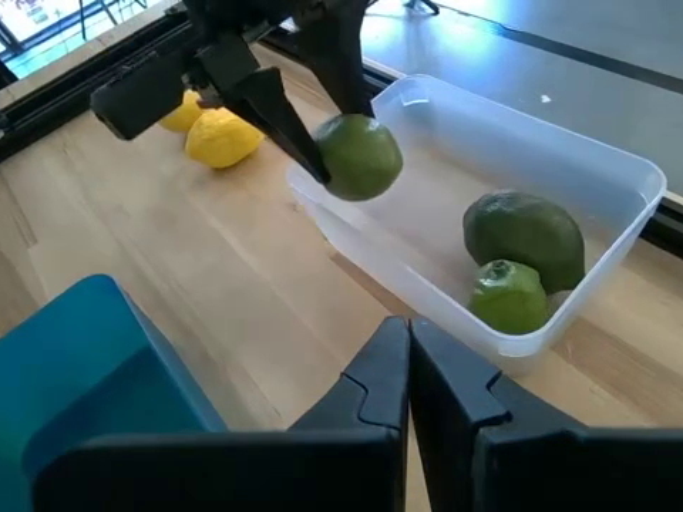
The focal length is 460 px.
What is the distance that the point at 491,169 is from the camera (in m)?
0.334

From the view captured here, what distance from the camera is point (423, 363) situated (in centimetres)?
8.2

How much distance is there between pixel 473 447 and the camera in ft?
0.196

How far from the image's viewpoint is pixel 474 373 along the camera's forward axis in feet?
0.241

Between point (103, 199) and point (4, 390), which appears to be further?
point (103, 199)

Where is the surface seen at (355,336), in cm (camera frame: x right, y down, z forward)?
(0.9, 5.0, 28.7)

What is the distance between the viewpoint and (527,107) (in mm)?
1617

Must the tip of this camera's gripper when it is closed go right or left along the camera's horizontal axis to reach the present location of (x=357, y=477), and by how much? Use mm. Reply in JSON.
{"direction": "left", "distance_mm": 16}

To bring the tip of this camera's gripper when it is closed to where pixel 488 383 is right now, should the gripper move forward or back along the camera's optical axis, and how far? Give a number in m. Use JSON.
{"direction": "back", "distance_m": 0.038}

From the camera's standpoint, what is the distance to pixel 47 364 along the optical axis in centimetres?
29.3

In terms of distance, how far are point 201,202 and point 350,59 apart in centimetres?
21.1

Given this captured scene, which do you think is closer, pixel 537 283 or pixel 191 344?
pixel 537 283

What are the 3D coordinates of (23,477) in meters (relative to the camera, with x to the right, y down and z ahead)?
(-0.191, 0.133, 0.288)

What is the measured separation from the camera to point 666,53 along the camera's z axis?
1.603 m

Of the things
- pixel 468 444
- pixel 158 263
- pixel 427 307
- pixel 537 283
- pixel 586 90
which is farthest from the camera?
pixel 586 90

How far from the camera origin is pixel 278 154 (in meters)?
0.414

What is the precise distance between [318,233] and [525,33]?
1.959 m

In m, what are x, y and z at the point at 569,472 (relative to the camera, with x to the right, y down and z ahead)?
(0.019, 0.018, 0.038)

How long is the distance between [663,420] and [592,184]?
130 millimetres

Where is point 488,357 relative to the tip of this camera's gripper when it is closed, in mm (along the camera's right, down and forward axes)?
(57, 33, 121)

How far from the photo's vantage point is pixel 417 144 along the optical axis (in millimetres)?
357

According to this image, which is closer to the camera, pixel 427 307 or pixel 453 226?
pixel 427 307

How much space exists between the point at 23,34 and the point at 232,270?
11.227 ft

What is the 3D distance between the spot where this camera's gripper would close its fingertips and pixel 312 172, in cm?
16.6

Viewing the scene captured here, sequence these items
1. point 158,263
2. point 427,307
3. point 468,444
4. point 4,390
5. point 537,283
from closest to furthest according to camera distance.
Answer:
1. point 468,444
2. point 537,283
3. point 427,307
4. point 4,390
5. point 158,263

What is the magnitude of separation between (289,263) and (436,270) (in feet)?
0.347

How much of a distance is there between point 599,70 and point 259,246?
1.769 metres
